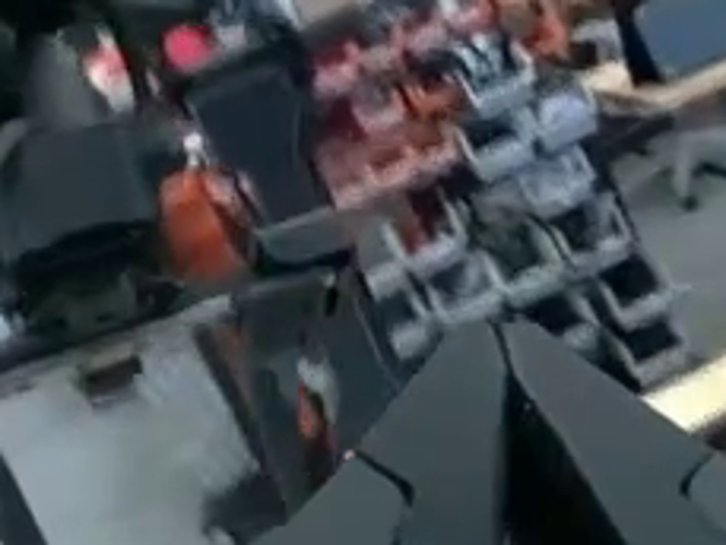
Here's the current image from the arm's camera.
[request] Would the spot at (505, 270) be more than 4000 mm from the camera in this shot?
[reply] No
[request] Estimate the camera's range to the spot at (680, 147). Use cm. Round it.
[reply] 426
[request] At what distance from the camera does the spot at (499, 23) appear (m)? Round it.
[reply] 2.27
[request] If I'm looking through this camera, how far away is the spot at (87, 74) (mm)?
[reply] 393
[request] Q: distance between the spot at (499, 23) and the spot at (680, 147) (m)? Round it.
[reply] 2.24
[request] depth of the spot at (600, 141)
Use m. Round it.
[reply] 2.40
